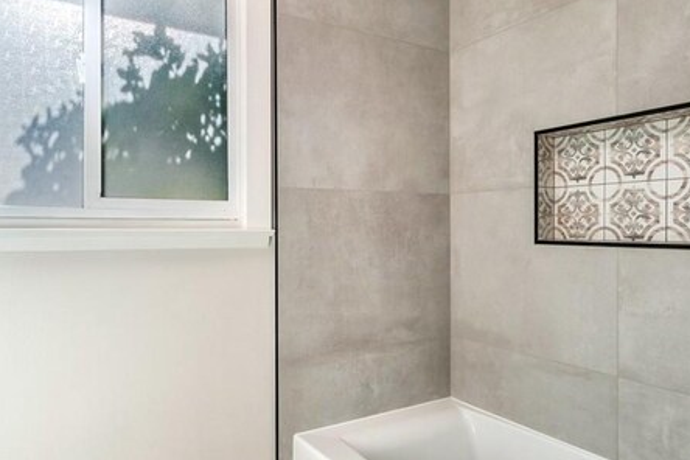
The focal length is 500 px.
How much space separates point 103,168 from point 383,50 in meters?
1.25

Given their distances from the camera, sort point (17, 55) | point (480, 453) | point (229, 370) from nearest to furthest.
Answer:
point (17, 55), point (229, 370), point (480, 453)

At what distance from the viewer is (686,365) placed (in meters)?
1.57

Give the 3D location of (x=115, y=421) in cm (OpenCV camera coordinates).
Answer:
(-76, 63, 162)

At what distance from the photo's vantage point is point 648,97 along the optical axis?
1.65 m

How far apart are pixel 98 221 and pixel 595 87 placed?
1.79 meters

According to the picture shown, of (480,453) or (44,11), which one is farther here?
(480,453)

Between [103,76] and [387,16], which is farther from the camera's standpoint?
[387,16]

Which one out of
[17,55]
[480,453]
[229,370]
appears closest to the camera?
[17,55]

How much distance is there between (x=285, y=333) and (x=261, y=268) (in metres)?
0.28

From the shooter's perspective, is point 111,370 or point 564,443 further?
point 564,443

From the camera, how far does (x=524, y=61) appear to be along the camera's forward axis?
204cm

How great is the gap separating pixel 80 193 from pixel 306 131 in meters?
0.85

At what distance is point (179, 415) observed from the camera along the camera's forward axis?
5.66ft

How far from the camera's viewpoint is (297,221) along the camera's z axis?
6.44 feet

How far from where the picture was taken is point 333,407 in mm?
2047

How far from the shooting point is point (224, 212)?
185 centimetres

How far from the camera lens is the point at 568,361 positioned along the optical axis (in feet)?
6.23

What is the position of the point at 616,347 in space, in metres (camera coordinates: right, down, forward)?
(0.95, 0.41, 1.75)

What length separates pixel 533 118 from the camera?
6.58 feet

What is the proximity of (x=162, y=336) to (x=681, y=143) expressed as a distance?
5.91 ft

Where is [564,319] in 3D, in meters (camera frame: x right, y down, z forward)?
(0.84, 0.34, 1.91)

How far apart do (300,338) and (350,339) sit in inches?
9.3
